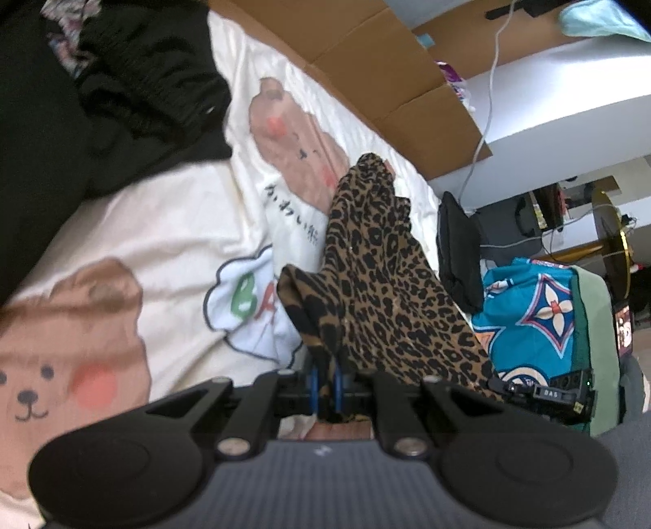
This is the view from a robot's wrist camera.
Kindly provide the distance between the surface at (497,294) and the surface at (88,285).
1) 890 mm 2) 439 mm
1
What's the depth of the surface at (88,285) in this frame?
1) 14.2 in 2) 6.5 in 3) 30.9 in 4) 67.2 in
2
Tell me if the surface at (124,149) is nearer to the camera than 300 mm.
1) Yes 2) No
1
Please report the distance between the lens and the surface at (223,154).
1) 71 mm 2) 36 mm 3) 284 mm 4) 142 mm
3
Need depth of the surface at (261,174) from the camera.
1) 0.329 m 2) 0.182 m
1
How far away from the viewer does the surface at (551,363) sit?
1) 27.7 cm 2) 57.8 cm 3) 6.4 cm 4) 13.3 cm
2
